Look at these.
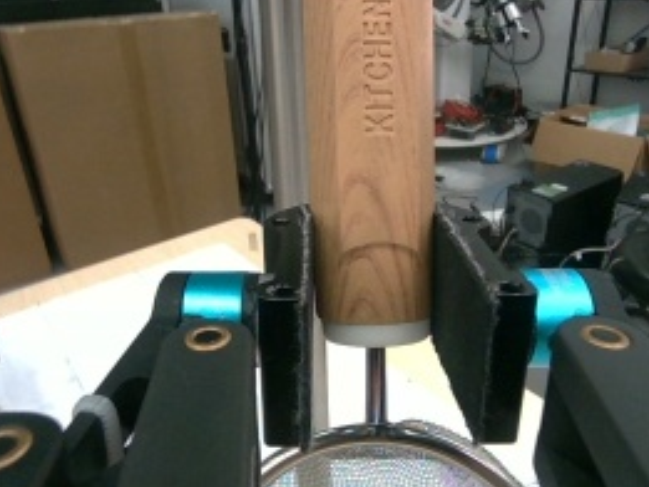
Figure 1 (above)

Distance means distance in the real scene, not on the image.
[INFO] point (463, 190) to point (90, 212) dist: 6 feet
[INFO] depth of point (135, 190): 7 feet
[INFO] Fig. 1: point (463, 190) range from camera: 9 feet
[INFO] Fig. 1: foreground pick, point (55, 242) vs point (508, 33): Point (55, 242)
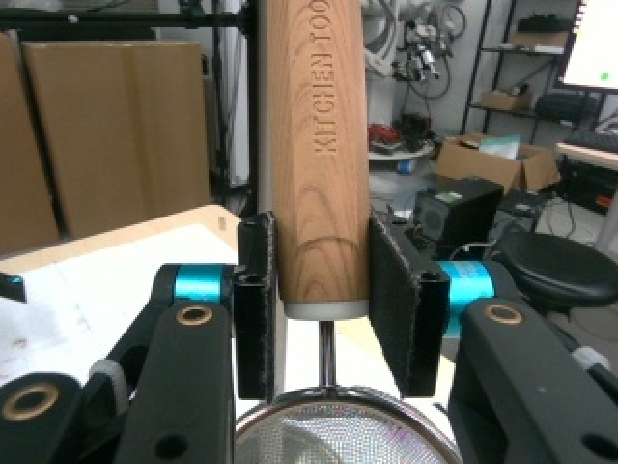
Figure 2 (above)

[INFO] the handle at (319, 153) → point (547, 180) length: 9 feet
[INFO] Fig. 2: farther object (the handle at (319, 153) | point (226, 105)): Point (226, 105)
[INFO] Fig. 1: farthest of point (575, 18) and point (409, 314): Point (575, 18)
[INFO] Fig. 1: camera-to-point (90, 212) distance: 7 feet
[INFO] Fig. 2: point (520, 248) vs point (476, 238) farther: Point (476, 238)
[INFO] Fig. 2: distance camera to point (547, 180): 9 feet
